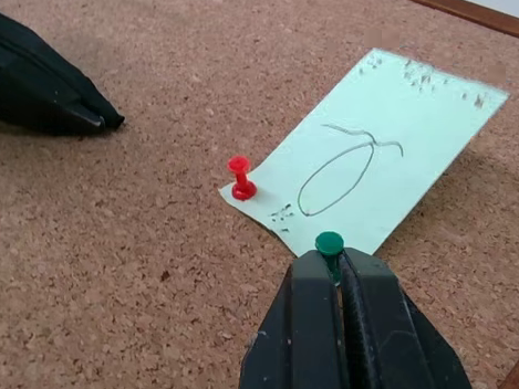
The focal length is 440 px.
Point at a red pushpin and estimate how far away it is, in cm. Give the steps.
Position in the image: (244, 191)
Edges: (239, 156), (245, 200)
Size in pixels = √((245 - 239)² + (200 - 156)²) = 44 px
True size ≈ 1.4 cm
Distance from the camera = focal length · true size / size in pixels = 440 · 1.4 / 44 = 14.0 cm
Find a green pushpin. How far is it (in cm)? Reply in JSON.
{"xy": [329, 244], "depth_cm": 10.4}
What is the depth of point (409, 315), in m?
0.074
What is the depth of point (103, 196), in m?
0.133
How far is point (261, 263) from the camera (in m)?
0.116
